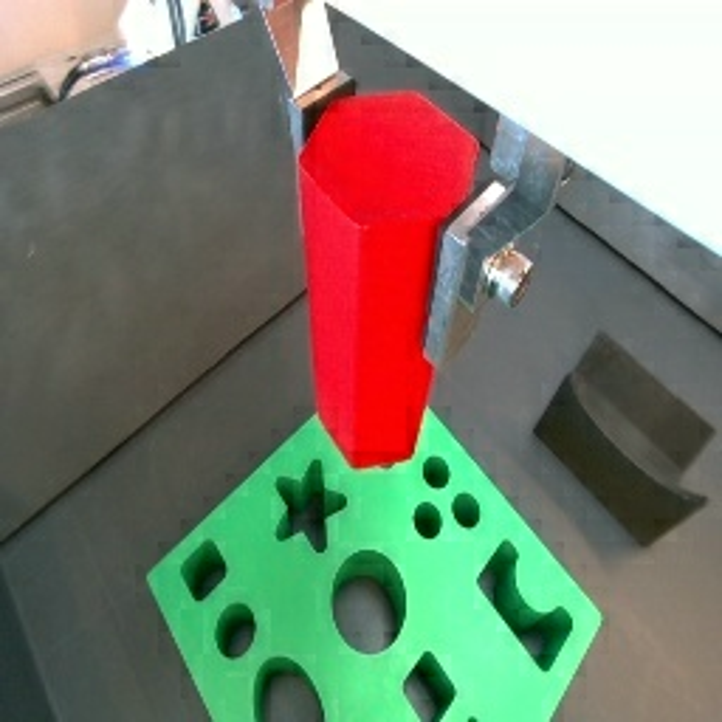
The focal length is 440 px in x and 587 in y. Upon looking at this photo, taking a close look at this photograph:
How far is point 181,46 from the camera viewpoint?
40.0 cm

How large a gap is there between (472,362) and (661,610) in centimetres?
22.7

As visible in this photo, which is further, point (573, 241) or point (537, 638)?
point (573, 241)

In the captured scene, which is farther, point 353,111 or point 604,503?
point 604,503

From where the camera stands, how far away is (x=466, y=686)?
0.942ft

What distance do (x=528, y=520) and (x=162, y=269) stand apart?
0.373 metres

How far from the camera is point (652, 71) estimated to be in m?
0.060

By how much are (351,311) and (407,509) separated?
23.3cm

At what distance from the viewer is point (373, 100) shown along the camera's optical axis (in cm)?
13.9

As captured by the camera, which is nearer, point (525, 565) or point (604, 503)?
point (525, 565)

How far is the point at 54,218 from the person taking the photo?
35.5cm

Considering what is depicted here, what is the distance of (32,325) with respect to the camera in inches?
13.96

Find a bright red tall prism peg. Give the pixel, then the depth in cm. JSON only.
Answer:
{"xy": [368, 283], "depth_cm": 12.1}

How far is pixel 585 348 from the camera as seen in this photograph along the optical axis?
484 mm

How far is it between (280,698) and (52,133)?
1.221ft

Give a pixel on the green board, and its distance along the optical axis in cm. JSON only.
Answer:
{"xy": [452, 588], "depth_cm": 31.4}

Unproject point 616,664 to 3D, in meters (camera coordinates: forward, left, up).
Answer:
(0.343, -0.207, -0.177)

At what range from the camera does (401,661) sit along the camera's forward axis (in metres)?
0.291

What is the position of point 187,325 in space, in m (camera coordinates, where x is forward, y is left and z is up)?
(0.420, 0.157, 0.027)
